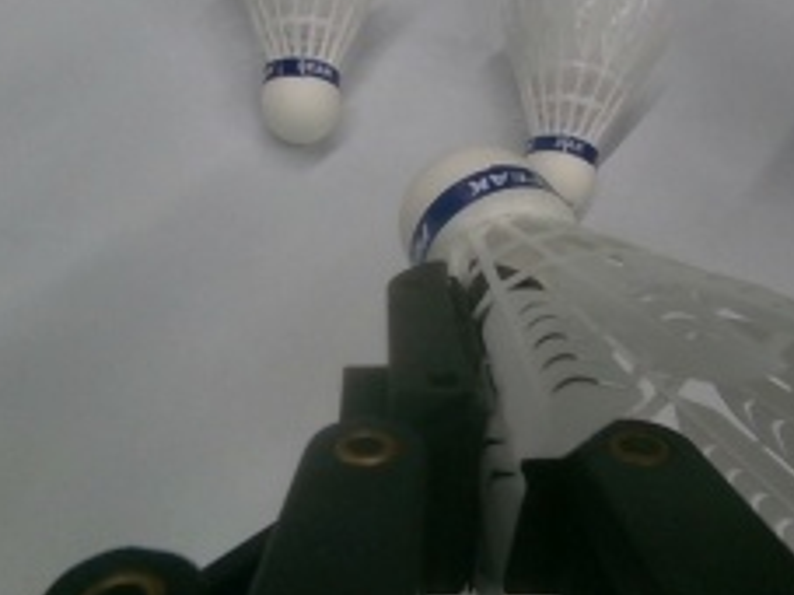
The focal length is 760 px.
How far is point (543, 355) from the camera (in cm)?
9.0
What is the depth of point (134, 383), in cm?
21.0
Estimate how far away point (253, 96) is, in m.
0.266
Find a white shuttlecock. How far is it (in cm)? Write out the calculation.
Position in the image: (589, 15)
Opposite edges: (507, 47), (631, 104)
Apparent size = √((631 - 507)² + (104 - 47)²) = 136 px
True size ≈ 4.8 cm
Depth = focal length · true size / apparent size = 760 · 4.8 / 136 = 26.8 cm
